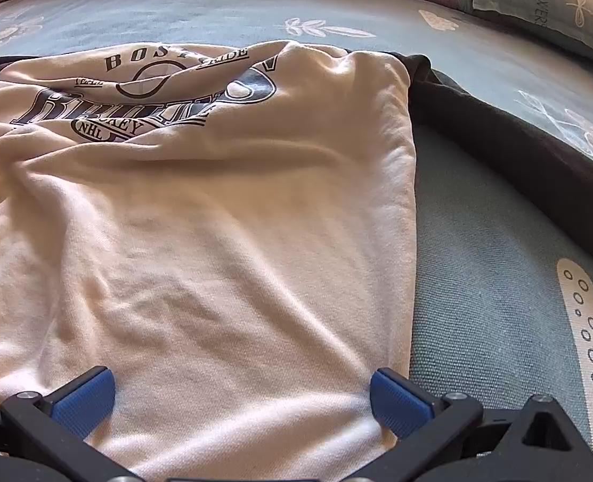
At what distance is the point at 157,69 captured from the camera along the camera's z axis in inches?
11.56

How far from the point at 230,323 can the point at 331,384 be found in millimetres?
47

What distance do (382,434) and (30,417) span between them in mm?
118

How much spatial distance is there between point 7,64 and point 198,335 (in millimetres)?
373

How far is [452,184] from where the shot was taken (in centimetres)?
24.5

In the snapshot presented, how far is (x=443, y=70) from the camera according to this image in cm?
40.3

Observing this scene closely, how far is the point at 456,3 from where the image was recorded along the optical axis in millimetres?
740

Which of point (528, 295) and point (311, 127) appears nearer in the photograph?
point (528, 295)

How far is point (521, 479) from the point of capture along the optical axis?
0.053 metres

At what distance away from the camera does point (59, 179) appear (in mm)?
189

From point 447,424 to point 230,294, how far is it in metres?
0.110

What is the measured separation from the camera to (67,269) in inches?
5.95

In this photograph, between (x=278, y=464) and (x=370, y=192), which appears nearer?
(x=278, y=464)

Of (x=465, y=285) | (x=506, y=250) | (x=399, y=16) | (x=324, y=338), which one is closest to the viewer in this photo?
(x=324, y=338)

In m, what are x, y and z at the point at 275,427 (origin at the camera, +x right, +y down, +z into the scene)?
(-0.006, 0.066, 0.131)

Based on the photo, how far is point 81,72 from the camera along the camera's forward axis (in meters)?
0.296

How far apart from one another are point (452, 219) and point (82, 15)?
2.145ft

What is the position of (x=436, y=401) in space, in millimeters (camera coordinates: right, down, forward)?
(38, 41, 94)

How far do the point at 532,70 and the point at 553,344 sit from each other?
0.513 meters

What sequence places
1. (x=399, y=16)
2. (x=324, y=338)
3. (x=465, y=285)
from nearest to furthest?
1. (x=324, y=338)
2. (x=465, y=285)
3. (x=399, y=16)

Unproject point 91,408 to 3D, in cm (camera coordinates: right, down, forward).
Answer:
(-5.9, 4.8, 9.6)

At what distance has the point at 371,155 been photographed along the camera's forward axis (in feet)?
0.761
